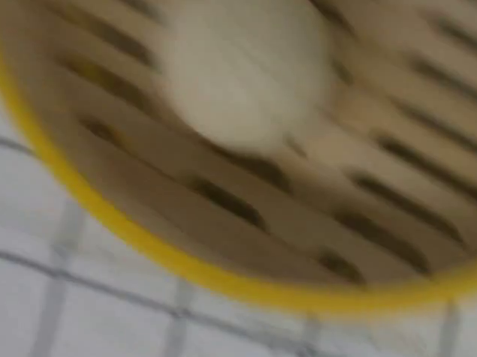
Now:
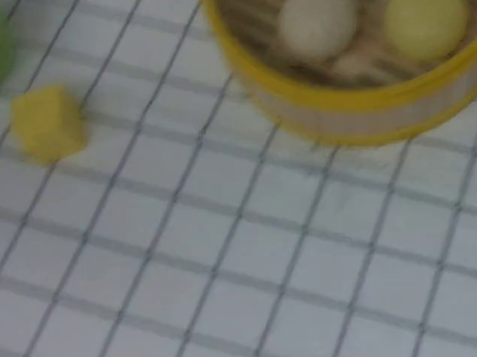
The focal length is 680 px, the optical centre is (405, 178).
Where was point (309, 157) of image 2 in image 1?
[270, 317]
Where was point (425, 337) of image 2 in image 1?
out of view
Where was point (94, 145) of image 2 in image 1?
out of view
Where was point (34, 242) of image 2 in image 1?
out of view
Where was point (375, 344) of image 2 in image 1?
out of view
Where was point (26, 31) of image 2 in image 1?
out of view
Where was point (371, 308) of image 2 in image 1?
out of view
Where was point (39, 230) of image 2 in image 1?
out of view
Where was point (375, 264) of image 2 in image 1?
out of view
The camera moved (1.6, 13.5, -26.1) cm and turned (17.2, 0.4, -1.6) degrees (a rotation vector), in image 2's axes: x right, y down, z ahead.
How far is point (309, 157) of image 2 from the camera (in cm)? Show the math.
In image 1: (270, 317)
Lens distortion: small
With the camera's turn undone = (270, 317) rotated by (-17.2, -0.4, 1.6) degrees = (242, 547)
Disparity in y = 547 − 157 = 390 px
Pixels from centre = 547 − 178 = 369 px
Depth = (focal length × move down − pixels from centre × move ahead) ÷ disparity = (680 × 13.5 − 369 × (-26.1)) ÷ 390 = (9180 − (-9630.9)) ÷ 390 = 18810.9 ÷ 390 = 48.2 cm
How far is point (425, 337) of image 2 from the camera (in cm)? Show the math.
In image 1: out of view, so can't triangulate
Estimated depth ≈ 42.6 cm
